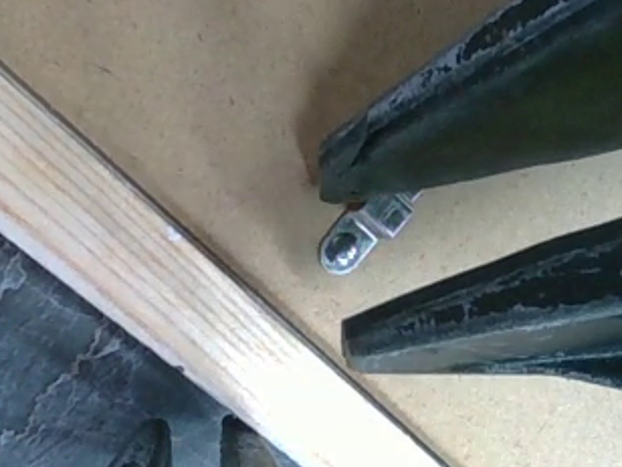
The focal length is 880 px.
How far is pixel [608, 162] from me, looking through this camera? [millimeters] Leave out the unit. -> 159
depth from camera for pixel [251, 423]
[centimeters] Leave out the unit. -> 13.1
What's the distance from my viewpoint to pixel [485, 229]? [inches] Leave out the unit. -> 6.0
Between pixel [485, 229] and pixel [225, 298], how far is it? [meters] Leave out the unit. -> 0.049
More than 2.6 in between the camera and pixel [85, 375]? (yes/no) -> Yes.
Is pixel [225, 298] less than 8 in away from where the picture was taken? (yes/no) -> Yes.
